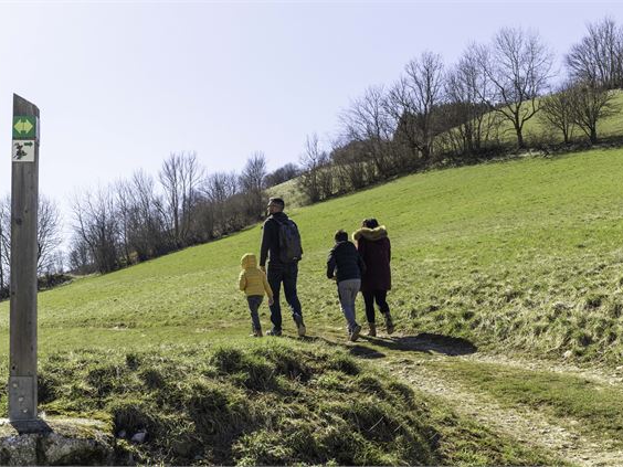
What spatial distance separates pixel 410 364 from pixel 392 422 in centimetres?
396

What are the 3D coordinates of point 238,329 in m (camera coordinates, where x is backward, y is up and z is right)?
(-16.53, -2.91, -2.22)

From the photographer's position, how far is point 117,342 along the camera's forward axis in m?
16.4

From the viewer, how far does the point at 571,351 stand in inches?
375

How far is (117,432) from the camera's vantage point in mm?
4929

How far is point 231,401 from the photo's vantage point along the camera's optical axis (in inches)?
216

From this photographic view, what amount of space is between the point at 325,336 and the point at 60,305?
29750 mm

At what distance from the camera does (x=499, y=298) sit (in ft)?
41.3

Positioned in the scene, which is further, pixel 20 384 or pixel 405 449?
pixel 405 449

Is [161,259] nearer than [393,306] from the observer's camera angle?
No

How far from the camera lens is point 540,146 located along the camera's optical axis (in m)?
64.2

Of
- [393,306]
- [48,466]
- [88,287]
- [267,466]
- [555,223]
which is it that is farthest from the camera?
[88,287]

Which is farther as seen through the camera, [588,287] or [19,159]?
[588,287]

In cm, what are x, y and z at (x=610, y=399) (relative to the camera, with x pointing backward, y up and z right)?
(-742, -222, 400)

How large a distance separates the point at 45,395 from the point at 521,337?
337 inches

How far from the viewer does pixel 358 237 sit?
508 inches

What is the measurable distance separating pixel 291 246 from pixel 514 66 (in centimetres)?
7569

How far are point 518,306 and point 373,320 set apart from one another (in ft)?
10.2

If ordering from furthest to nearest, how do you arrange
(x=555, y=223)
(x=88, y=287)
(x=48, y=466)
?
(x=88, y=287) → (x=555, y=223) → (x=48, y=466)

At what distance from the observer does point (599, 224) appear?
21579 mm

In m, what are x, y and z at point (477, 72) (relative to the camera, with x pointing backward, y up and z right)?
(-78.83, 23.04, 23.74)

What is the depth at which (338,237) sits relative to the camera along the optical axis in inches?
484

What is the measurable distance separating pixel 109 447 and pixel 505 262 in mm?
14955
